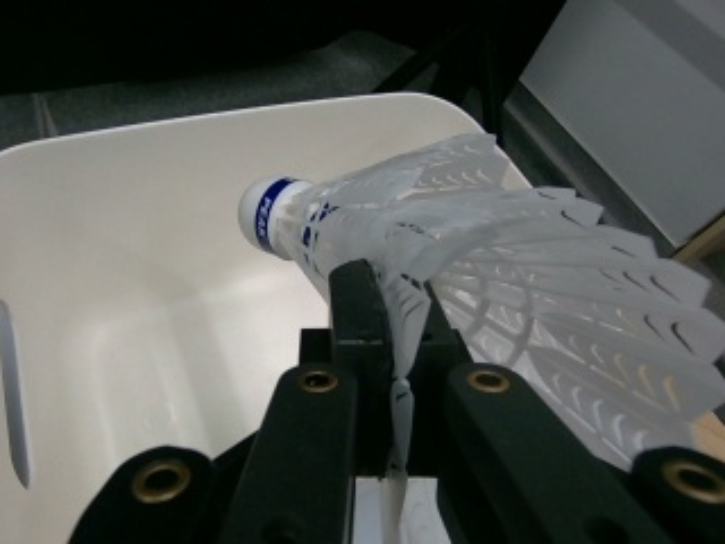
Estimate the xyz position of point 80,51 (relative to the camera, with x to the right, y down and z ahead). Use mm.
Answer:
(-634, -497, 1061)

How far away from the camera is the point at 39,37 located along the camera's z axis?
3.247 ft

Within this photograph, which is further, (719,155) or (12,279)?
(719,155)

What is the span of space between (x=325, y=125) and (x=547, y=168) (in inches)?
56.02

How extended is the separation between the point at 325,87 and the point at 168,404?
53.73 inches

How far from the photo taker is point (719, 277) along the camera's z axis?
1439mm

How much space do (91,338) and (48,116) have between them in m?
1.18

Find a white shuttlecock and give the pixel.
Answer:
(485,273)

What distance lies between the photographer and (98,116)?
1235 mm

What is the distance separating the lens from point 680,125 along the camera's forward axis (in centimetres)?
125.8

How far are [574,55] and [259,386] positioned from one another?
1474 mm

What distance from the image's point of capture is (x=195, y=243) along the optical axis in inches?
12.05

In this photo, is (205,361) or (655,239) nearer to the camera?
(205,361)

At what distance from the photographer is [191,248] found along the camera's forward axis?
307 mm

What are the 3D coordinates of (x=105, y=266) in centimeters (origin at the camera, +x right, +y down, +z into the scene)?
(-15.1, -0.3, 28.0)

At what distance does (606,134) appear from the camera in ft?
4.69

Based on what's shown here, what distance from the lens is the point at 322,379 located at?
0.244 feet

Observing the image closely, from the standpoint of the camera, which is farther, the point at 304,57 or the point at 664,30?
the point at 304,57
